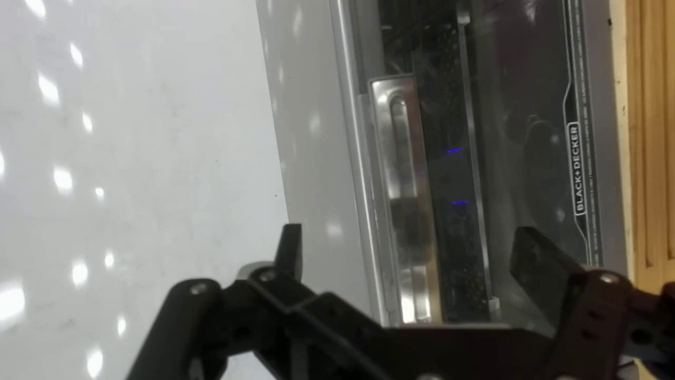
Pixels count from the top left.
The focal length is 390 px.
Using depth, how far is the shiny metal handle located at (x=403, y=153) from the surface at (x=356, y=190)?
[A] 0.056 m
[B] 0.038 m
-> B
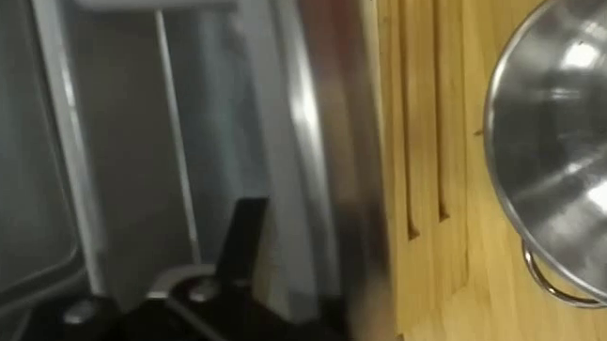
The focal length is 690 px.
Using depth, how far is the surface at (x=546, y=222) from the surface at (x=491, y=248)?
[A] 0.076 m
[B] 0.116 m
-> A
